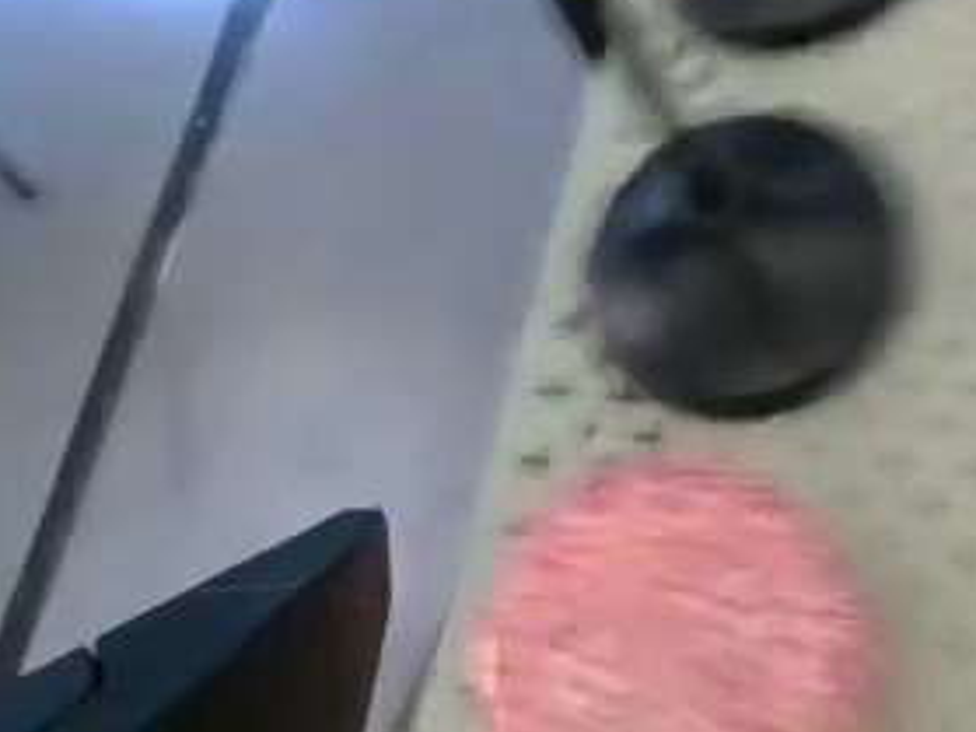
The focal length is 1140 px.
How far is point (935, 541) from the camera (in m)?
0.194
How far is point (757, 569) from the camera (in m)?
0.163
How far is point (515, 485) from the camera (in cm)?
23.0
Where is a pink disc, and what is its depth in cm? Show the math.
Location: (669, 667)
Endpoints: (477, 629), (874, 695)
Size in pixels = sqrt((874 - 477)**2 + (695 - 629)**2) = 402 px
Actual size ~ 6.1 cm
Depth = focal length * actual size / size in pixels = 1140 * 6.1 / 402 = 17.3 cm
